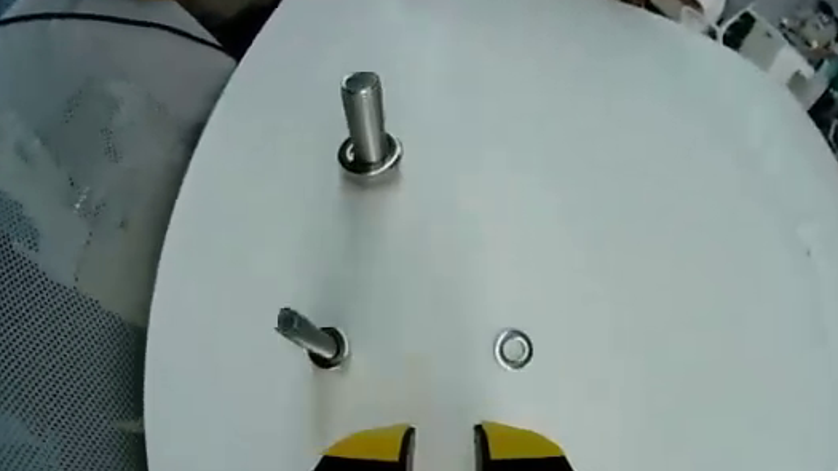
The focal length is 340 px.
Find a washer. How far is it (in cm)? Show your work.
Pixel: (514, 352)
Endpoints: (513, 329), (513, 369)
Apparent size = 369 - 329 = 40 px
Real size ~ 2.0 cm
Distance from the camera = focal length * real size / apparent size = 340 * 2.0 / 40 = 17.0 cm
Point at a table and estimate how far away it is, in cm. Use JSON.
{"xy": [661, 181], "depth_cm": 20.5}
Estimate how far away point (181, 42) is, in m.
0.20
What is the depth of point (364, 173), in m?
0.18
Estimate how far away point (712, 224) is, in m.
0.19
